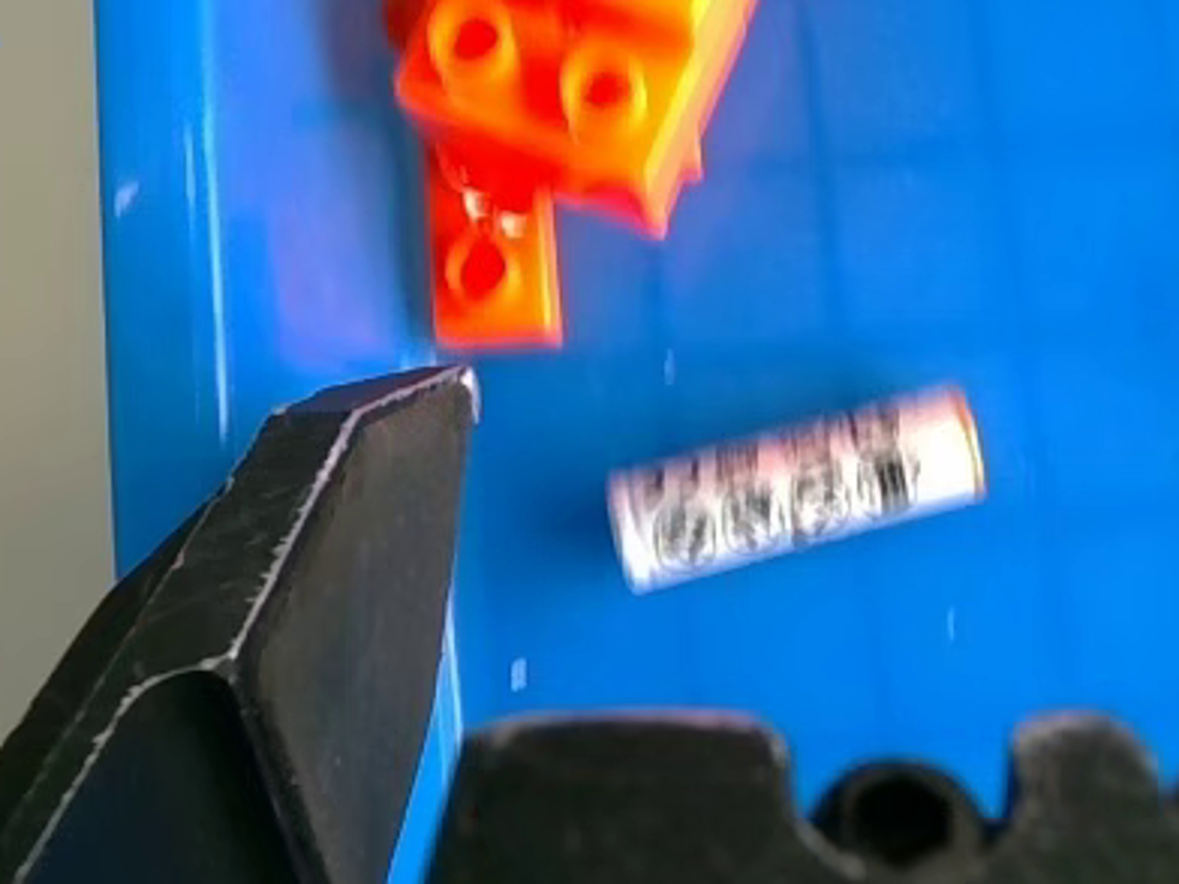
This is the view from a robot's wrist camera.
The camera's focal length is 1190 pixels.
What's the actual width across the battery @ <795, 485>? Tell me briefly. Around 0.015 m across.
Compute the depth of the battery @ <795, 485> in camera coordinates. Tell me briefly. Around 0.145 m.
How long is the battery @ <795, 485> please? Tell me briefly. Probably 0.046 m.
